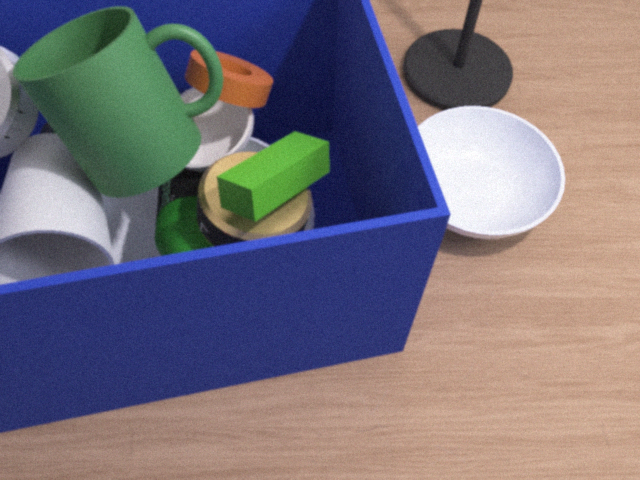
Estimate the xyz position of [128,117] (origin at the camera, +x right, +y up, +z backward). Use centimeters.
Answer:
(-12.1, 7.7, -40.6)

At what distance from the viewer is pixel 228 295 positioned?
1.312 feet

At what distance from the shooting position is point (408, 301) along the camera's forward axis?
469mm

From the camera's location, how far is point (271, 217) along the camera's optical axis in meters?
0.465

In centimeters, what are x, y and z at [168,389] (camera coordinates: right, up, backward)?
(-12.2, -12.1, -51.8)

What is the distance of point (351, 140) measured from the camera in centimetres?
59.2

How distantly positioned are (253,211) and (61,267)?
16.2 centimetres

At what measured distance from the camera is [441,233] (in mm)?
390

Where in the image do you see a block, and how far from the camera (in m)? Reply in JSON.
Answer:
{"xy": [273, 175], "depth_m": 0.433}

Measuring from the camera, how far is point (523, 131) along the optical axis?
2.111 feet

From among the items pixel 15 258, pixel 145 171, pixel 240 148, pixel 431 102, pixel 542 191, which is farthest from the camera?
pixel 431 102

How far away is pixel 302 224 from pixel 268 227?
2.7cm

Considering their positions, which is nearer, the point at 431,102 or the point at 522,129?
the point at 522,129

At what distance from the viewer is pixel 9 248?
1.508ft

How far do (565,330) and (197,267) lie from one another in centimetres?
36.4

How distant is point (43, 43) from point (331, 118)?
30.7 cm

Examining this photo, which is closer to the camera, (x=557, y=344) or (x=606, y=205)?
(x=557, y=344)

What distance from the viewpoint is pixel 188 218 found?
493 millimetres
